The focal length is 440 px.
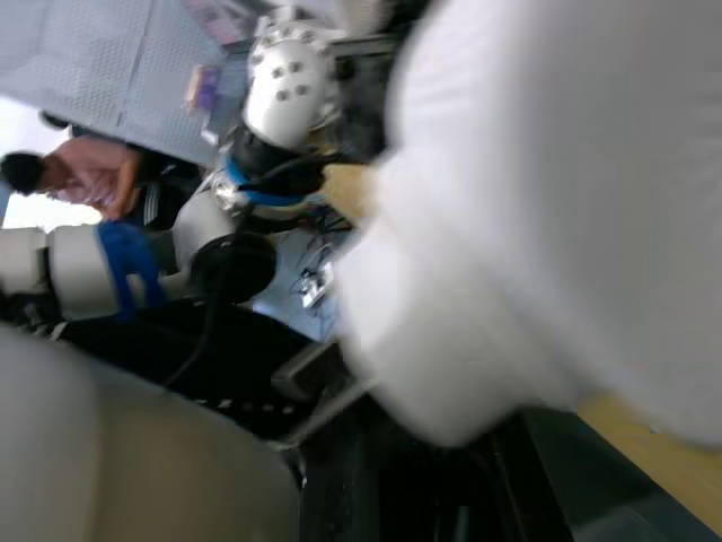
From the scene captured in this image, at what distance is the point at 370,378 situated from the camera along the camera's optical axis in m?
0.074

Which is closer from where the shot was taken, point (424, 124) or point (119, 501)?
point (424, 124)

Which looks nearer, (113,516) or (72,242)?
(113,516)

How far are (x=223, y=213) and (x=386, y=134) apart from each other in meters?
0.197

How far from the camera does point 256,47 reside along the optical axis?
240mm

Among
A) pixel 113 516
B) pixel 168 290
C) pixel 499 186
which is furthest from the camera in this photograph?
pixel 168 290

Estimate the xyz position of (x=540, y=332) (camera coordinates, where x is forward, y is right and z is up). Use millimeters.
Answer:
(66, 27, -10)

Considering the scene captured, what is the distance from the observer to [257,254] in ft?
0.979

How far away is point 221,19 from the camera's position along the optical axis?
1.113 metres

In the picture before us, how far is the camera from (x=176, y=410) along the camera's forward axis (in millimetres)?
291

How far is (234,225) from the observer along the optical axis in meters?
0.295

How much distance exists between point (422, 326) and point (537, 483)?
2.8cm

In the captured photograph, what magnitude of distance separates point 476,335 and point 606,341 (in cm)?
1.9

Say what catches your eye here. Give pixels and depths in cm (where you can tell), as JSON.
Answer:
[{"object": "heater", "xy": [563, 203], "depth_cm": 5.8}, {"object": "person", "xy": [91, 171]}]

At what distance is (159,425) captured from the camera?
26.5 centimetres

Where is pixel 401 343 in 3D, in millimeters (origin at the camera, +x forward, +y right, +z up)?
(74, 6, -12)

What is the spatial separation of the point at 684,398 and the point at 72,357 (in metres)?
0.306

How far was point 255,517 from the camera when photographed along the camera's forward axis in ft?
0.883
